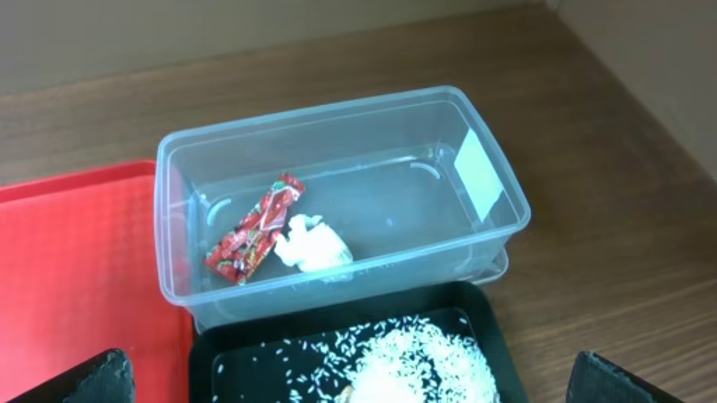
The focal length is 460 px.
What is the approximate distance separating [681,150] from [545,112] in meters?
0.172

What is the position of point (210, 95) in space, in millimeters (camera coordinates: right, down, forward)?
(-202, -144, 617)

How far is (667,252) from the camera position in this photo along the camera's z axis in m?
0.492

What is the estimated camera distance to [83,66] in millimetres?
617

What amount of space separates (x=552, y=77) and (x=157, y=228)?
56.3 cm

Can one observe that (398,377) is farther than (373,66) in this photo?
No

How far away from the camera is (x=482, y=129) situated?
1.473 ft

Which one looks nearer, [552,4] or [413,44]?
[413,44]

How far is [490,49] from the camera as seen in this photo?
0.686 meters

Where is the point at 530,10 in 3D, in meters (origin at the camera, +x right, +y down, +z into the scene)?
(0.280, -0.312, 0.746)

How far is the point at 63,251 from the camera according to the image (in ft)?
1.551

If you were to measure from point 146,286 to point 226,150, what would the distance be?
15.9 cm

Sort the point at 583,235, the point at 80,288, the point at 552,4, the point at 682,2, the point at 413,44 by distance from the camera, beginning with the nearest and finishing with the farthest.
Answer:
the point at 80,288 < the point at 583,235 < the point at 682,2 < the point at 413,44 < the point at 552,4

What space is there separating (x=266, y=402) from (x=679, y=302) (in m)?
0.415

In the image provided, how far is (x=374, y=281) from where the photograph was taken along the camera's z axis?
40.5 centimetres

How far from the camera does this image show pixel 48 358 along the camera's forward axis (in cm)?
40.9

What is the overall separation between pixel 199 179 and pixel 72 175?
0.160 m

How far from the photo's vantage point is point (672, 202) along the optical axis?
533 millimetres

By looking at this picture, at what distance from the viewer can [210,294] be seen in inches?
13.63

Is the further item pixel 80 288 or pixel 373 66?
pixel 373 66

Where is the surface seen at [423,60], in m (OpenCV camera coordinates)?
(0.095, -0.205, 0.667)

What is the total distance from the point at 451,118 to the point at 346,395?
297mm

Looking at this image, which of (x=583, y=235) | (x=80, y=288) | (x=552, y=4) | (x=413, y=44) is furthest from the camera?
(x=552, y=4)
